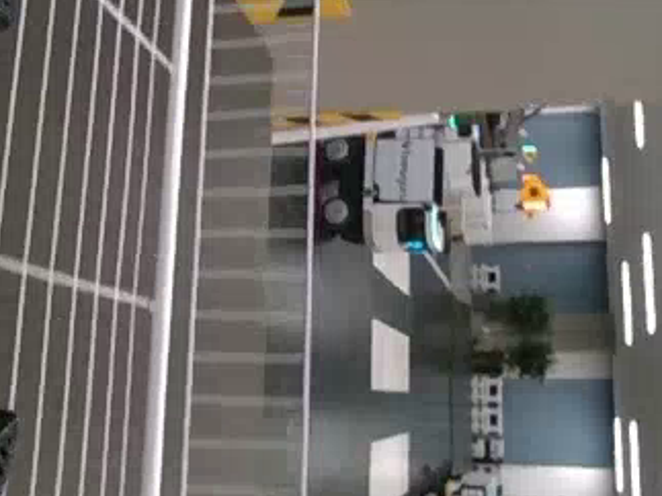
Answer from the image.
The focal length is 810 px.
[INFO] measured depth of the spot at pixel (357, 1): 1.7m
[INFO] the spot at pixel (632, 60) depth from viewpoint: 1.9m
[INFO] lens-to-spot at pixel (380, 52) distance: 2.0m
[INFO] the spot at pixel (650, 35) depth value: 1.8m
[INFO] camera-to-spot at pixel (486, 97) distance: 2.2m
[INFO] viewer distance to the spot at pixel (503, 70): 2.0m
[INFO] the spot at pixel (595, 93) camera distance: 2.2m
